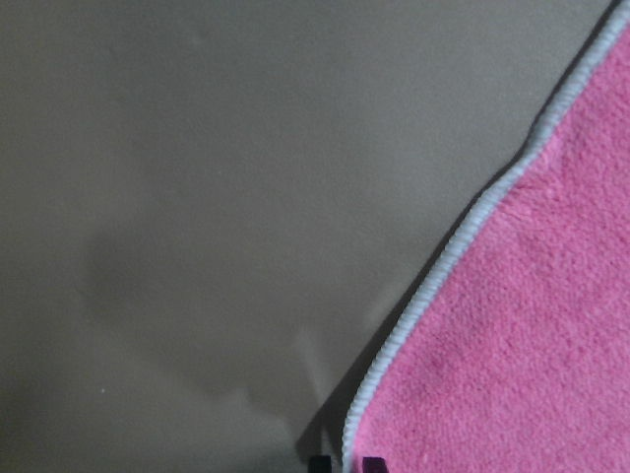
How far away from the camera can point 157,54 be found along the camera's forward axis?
15.3cm

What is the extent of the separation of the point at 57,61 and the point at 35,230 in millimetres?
58

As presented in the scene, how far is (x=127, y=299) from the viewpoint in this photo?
16.2cm

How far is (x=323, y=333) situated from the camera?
16.2 cm

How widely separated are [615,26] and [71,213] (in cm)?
19.4

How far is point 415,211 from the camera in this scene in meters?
0.158

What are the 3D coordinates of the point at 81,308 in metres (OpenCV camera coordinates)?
(-0.083, 0.025, 0.162)

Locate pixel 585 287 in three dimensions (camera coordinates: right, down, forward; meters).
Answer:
(0.092, 0.016, 0.157)

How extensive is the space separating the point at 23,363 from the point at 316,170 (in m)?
0.126

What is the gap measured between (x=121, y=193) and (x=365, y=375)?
0.107 meters

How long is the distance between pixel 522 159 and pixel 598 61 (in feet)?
0.131

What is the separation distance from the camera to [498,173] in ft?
0.513

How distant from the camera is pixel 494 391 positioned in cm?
16.1

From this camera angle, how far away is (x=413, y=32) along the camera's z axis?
0.152 m

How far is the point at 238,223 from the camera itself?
15.9cm

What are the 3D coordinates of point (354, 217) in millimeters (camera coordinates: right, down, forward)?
(14, -8, 158)

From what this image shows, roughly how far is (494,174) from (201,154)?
0.100 metres

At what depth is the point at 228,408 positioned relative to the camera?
16.6cm
